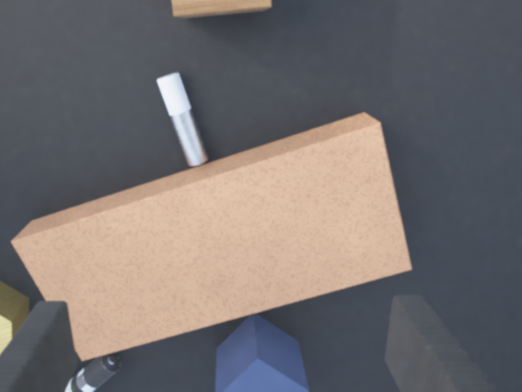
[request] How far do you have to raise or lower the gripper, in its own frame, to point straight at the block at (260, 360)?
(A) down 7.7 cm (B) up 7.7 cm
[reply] (A)
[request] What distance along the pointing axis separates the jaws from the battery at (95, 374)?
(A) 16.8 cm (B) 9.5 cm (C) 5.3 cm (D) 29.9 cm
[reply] (B)
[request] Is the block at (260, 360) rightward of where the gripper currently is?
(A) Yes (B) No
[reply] (A)
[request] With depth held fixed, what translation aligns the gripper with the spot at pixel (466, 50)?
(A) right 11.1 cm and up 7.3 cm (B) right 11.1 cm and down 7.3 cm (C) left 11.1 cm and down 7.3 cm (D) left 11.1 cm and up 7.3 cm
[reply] (A)
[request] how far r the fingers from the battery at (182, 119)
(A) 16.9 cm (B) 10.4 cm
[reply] (B)
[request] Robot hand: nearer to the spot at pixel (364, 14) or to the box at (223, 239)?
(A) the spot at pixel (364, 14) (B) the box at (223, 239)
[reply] (B)
